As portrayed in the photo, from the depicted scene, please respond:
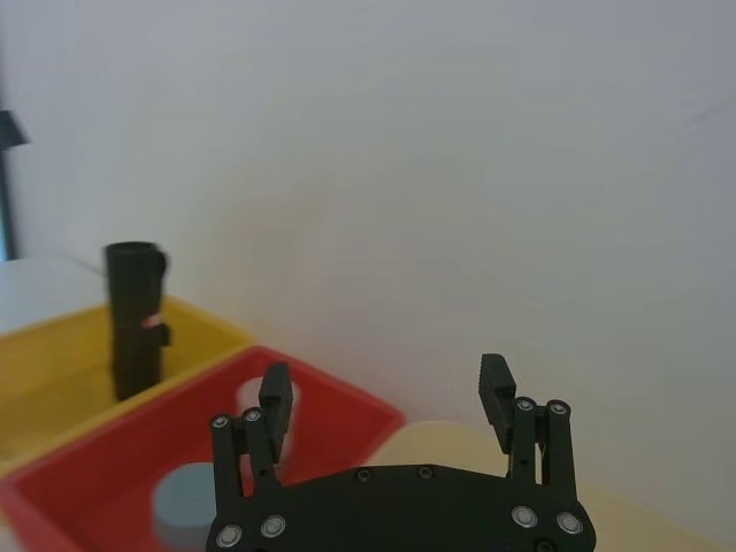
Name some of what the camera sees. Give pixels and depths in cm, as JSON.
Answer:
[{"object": "yellow bin", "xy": [69, 357], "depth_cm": 47.2}, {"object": "garbage bag", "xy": [136, 323], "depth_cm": 42.5}]

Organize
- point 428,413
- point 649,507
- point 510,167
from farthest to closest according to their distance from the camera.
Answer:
point 428,413 > point 649,507 > point 510,167

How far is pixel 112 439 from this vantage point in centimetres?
33.5

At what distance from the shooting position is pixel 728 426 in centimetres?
31.1

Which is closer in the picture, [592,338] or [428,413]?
[592,338]

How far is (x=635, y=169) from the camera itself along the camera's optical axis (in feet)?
0.927

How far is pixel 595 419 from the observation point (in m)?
0.365

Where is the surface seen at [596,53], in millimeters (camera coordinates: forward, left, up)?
(271, -140, 135)

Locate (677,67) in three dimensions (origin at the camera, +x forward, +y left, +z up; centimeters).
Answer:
(25.1, -17.5, 11.7)

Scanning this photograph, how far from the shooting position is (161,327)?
0.447 m

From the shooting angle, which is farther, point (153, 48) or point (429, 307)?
point (153, 48)

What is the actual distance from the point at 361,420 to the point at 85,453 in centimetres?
21.4

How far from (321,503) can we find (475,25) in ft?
1.027

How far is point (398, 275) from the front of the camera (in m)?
0.425

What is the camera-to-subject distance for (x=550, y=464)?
0.134m

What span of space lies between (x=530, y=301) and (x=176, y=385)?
30.4 centimetres

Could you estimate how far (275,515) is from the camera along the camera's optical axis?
106mm

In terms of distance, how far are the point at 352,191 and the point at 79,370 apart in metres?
0.354
